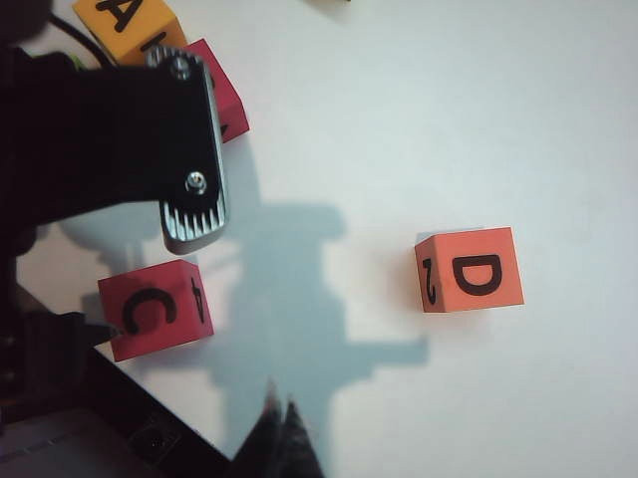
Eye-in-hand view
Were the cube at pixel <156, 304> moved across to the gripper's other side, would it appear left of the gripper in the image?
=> no
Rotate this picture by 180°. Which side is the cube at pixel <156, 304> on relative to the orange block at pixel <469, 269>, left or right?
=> right
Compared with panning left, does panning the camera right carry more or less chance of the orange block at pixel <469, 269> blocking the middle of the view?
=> more
